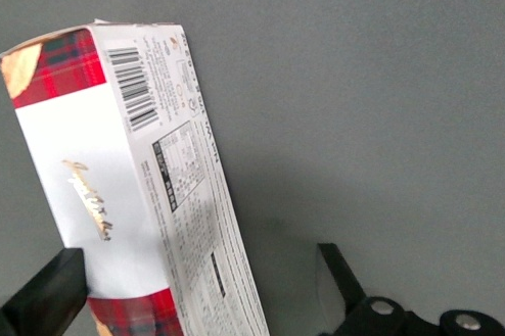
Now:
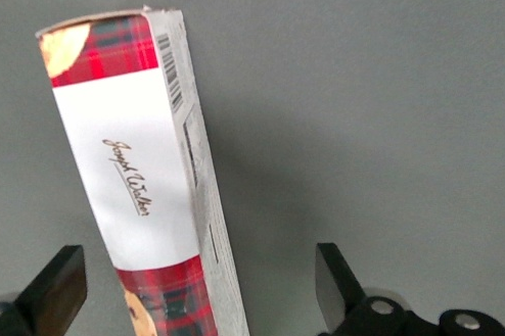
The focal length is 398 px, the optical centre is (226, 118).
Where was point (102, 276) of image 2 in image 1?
hidden
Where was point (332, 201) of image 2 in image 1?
[362, 217]
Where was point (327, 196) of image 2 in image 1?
[356, 211]
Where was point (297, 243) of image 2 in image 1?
hidden
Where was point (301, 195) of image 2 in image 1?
[328, 212]
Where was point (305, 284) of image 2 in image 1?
hidden
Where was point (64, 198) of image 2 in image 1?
hidden
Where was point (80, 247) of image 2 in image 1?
on the gripper
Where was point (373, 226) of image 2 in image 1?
[409, 242]
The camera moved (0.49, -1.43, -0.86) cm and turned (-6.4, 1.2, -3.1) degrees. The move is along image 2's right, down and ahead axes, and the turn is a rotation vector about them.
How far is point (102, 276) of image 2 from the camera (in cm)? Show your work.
In image 1: hidden, so can't triangulate
Depth by eye ≈ 23.5 cm
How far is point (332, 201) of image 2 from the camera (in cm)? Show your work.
In image 1: (362, 217)
Lens distortion: small
Corrected for the turn = (362, 217) rotated by (6.4, -1.2, 3.1) degrees = (346, 177)
Shift in y = 177 − 201 = -24 px
Pixels from centre = 177 − 118 = 59 px
Depth = (focal length × move down − pixels from centre × move ahead) / shift = (398 × (-1.43) − 59 × (-0.86)) / (-24) = (-569.14 − (-50.74)) / (-24) = -518.4 / (-24) = 21.6 cm
